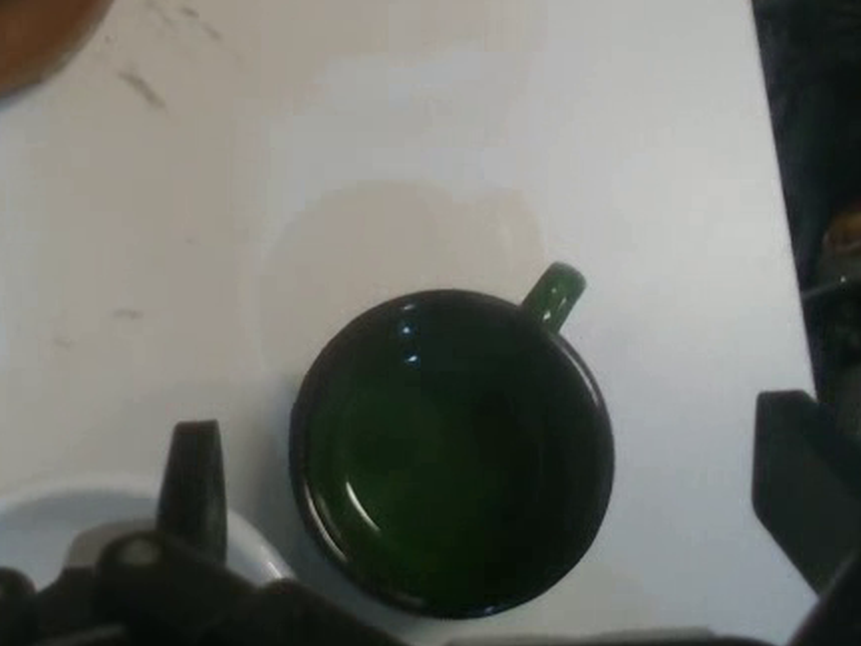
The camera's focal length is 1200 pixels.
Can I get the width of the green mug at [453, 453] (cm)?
9.1 centimetres
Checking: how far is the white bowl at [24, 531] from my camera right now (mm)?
385 millimetres
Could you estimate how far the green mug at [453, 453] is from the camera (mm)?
405 millimetres
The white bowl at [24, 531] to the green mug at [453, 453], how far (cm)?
14.2 centimetres
